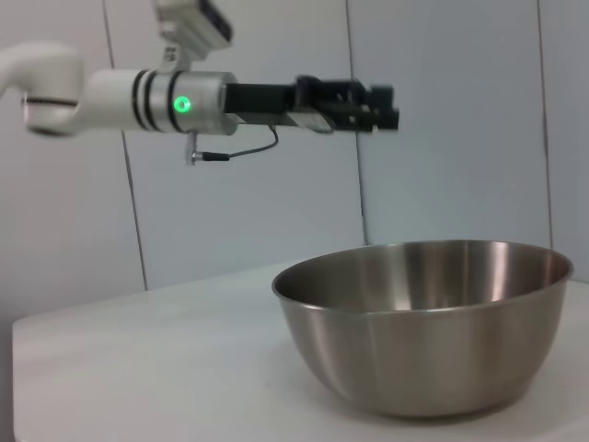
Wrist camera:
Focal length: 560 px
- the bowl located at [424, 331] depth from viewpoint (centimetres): 33.6
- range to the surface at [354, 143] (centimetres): 101.7
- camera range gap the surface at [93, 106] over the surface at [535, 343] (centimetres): 17.4
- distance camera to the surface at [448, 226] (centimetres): 84.0
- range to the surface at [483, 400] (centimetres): 36.0
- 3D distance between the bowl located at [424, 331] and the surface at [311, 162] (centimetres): 66.8
